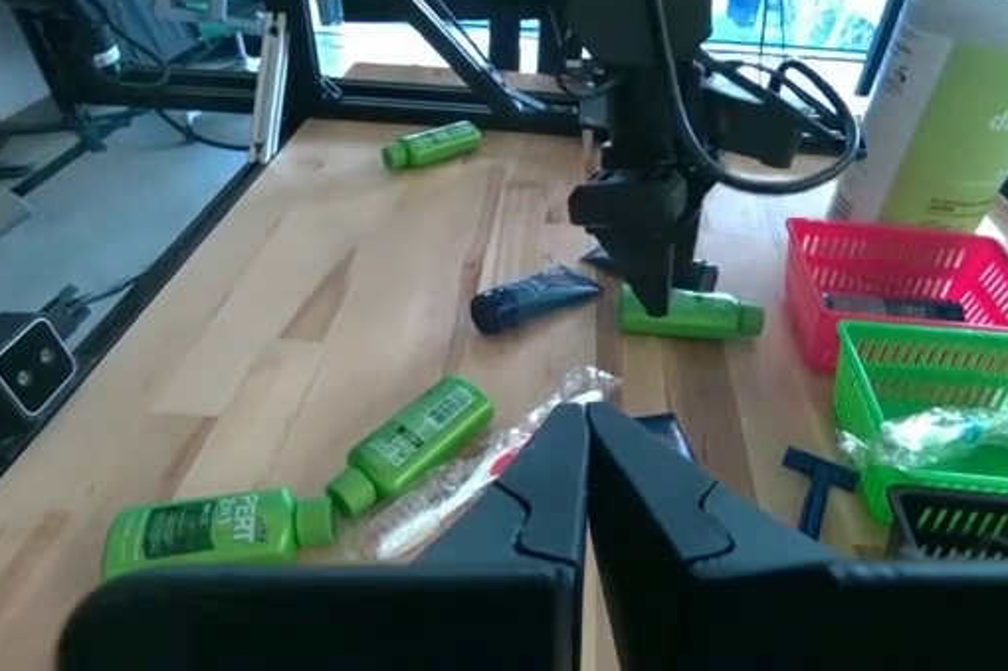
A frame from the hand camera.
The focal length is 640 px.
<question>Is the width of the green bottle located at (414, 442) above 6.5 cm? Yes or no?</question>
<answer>No.</answer>
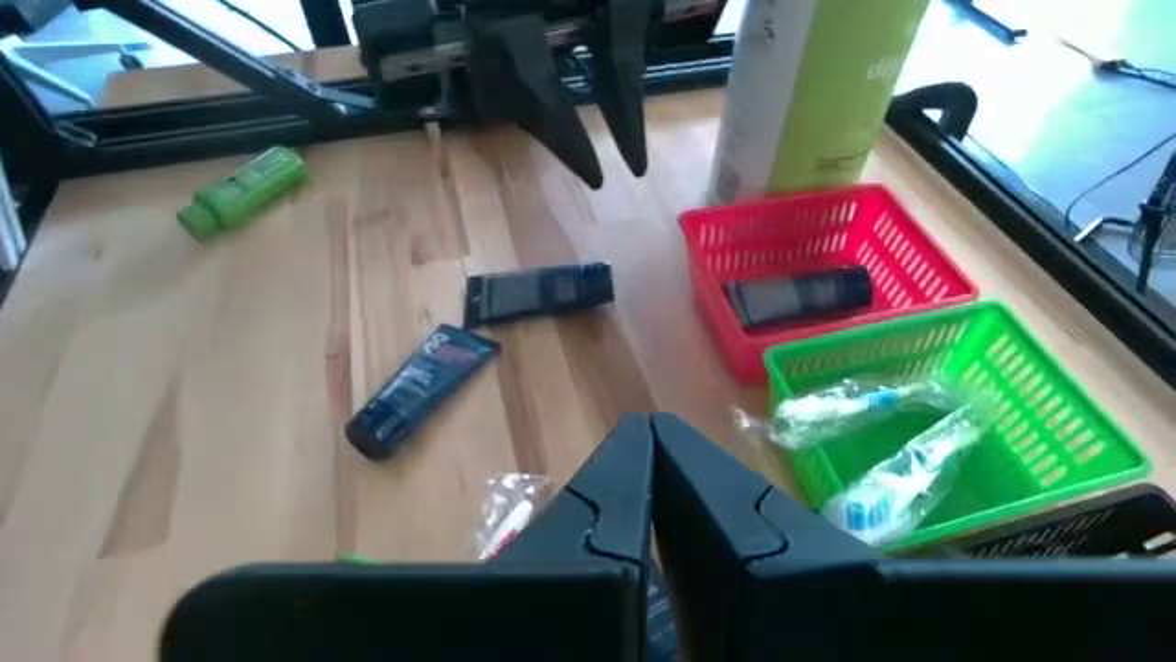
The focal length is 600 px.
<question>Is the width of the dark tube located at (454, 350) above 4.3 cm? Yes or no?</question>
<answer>No.</answer>
